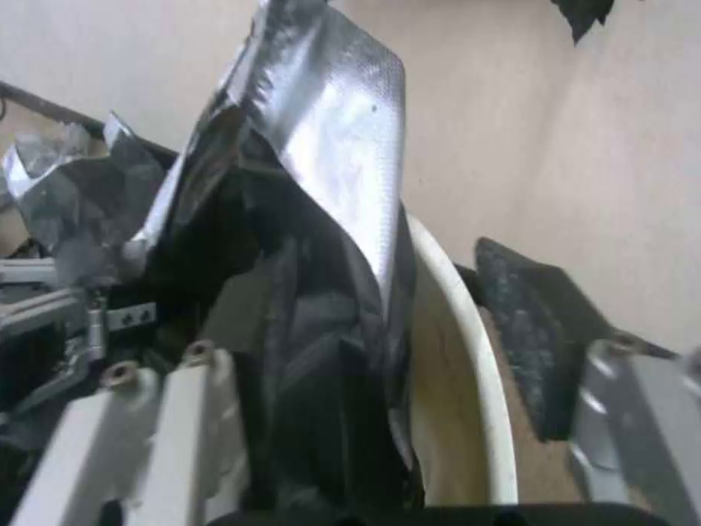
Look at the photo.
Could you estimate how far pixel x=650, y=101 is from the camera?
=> 354 mm
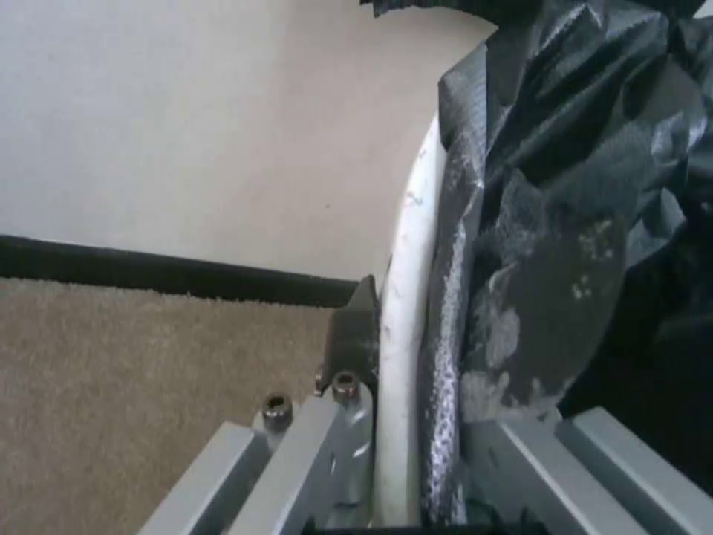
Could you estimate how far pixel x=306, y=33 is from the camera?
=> 347 mm
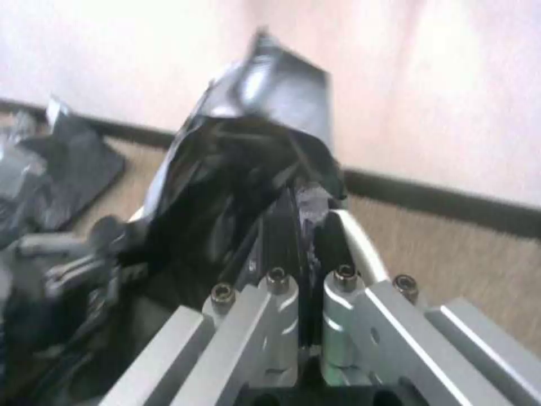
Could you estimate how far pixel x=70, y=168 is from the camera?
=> 587 mm
